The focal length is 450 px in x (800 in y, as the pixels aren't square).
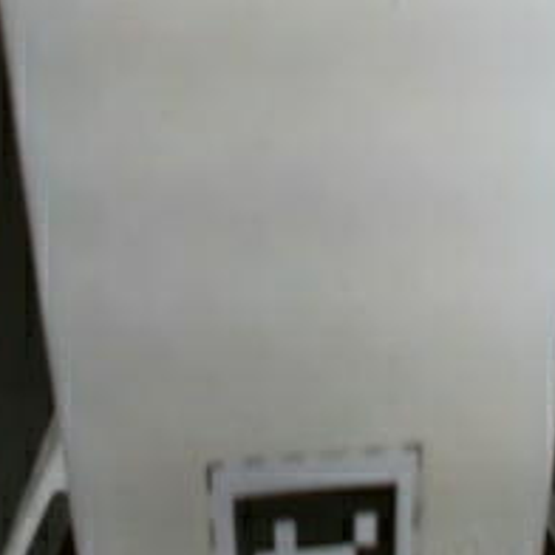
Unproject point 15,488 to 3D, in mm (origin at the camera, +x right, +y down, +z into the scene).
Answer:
(-136, 62, 233)

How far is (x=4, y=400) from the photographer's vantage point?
0.740 feet

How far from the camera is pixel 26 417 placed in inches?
8.99

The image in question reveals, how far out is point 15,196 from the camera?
21.1 centimetres

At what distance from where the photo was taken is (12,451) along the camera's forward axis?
0.754 ft

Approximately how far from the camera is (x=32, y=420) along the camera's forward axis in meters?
0.229

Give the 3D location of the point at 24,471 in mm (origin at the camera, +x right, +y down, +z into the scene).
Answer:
(-131, 56, 232)

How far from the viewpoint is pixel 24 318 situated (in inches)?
8.68

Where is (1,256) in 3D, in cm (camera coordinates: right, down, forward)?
(-13.2, -0.6, 21.5)

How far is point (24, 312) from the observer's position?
220mm

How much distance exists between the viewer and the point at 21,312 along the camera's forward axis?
0.722 ft

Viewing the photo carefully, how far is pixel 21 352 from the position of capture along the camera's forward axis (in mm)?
223
